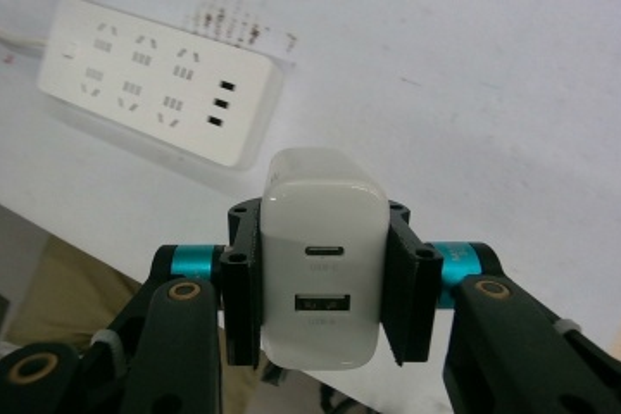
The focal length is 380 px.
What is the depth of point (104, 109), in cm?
31.7
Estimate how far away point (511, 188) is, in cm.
25.1
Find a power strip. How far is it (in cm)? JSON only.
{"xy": [183, 87], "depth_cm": 29.4}
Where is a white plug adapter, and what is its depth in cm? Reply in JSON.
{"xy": [325, 209], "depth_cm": 8.5}
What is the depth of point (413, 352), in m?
0.083
